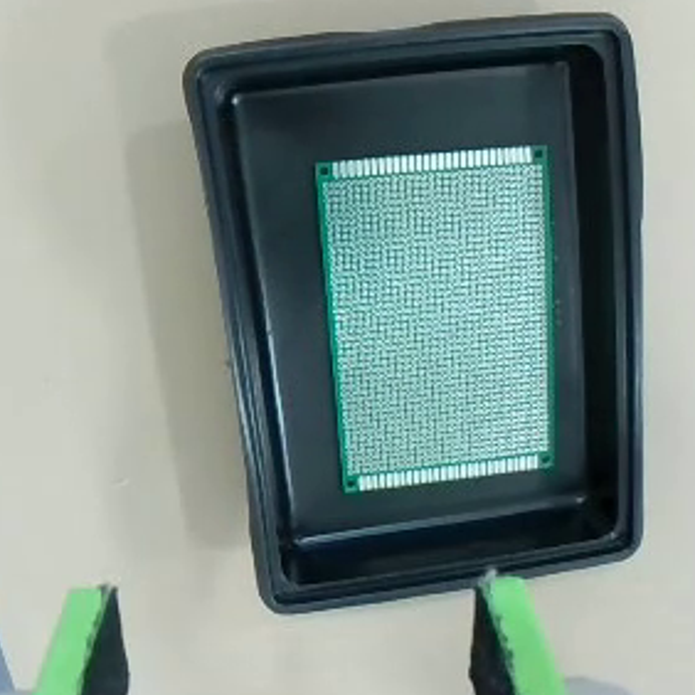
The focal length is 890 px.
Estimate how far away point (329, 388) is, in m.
0.31
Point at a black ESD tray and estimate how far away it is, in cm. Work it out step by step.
Position in the image: (284, 104)
Edge pixels: (228, 334), (638, 273)
Size in the image = sqrt((638 - 228)**2 + (334 - 273)**2) = 415 px
Real size ~ 13.3 cm
Depth = focal length * real size / size in the image = 890 * 13.3 / 415 = 28.5 cm
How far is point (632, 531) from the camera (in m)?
0.30
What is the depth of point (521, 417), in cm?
31.5
